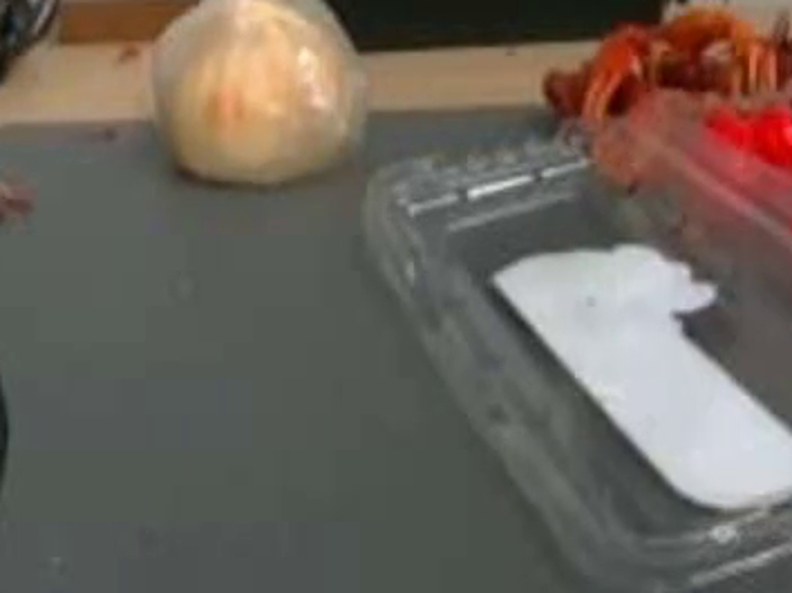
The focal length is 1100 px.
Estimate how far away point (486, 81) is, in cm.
59.7
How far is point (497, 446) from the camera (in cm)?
26.4
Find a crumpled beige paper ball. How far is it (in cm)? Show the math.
Location: (253, 83)
Edges: (151, 81), (365, 81)
Size in the image = 365 - 151 = 214 px
Real size ~ 8.8 cm
Depth = focal length * real size / size in the image = 1100 * 8.8 / 214 = 45.2 cm
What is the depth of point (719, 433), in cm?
26.2
